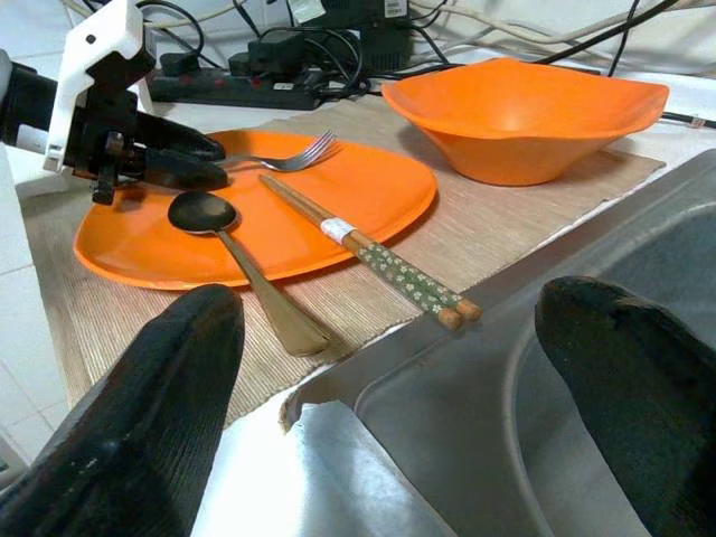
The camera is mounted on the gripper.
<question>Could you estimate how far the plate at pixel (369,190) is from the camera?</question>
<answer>31.1 centimeters</answer>
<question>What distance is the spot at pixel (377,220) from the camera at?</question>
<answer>27.7 centimeters</answer>
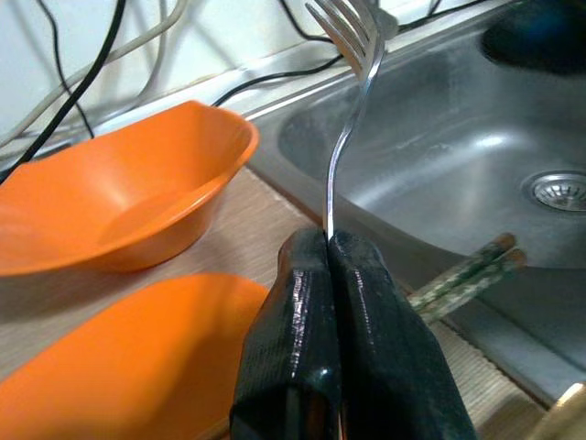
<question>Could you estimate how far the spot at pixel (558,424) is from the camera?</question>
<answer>11.9 centimeters</answer>
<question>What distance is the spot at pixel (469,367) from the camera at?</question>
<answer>14.6 centimeters</answer>
